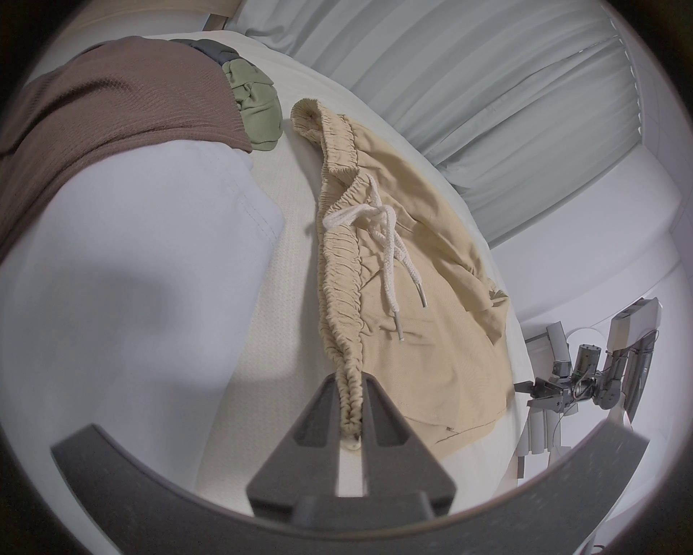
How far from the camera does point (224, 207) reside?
75 mm

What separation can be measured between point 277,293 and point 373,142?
15.4 centimetres

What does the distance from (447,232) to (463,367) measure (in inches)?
5.88

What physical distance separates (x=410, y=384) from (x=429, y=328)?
5.4 cm

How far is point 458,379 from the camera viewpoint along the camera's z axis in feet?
0.500

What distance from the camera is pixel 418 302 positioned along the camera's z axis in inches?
5.92

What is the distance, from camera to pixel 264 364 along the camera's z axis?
0.267 feet

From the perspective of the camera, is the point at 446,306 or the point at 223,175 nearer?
the point at 223,175

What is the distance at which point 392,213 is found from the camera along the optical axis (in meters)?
0.130

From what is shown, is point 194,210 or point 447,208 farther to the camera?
point 447,208

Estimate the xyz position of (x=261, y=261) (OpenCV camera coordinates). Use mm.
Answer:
(-44, -9, 92)

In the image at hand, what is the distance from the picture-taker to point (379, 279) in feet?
0.436

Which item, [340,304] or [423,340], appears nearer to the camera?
[340,304]

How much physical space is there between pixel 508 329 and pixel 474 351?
42.9 centimetres

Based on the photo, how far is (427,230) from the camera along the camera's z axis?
19.4 cm

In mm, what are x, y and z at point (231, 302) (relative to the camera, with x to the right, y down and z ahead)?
(-49, 10, 71)

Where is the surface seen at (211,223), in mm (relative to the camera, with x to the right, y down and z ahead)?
(-58, -24, 68)

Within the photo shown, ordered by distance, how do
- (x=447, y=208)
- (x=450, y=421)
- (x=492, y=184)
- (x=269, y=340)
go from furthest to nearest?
(x=492, y=184) > (x=447, y=208) > (x=450, y=421) > (x=269, y=340)

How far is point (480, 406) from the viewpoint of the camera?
0.158 metres

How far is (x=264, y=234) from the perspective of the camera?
96 mm

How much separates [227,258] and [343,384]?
0.248 ft

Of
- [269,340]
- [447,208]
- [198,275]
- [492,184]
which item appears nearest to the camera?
[198,275]

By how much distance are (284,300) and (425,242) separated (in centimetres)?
17.4
